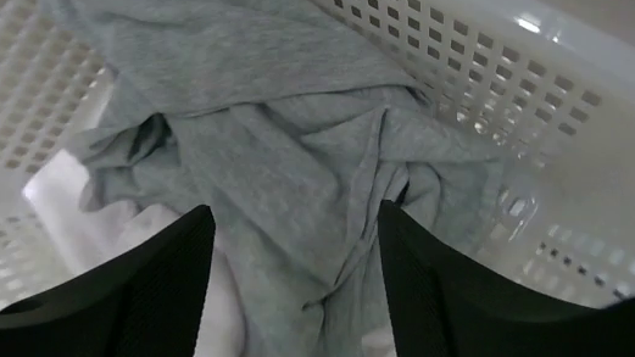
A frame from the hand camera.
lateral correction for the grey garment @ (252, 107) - left
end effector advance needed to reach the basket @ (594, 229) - 3.0 cm
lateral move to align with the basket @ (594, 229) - 13.5 cm to the right
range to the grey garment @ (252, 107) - 23.1 cm
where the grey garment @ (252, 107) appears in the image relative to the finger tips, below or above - above
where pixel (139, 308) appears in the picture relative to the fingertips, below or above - below
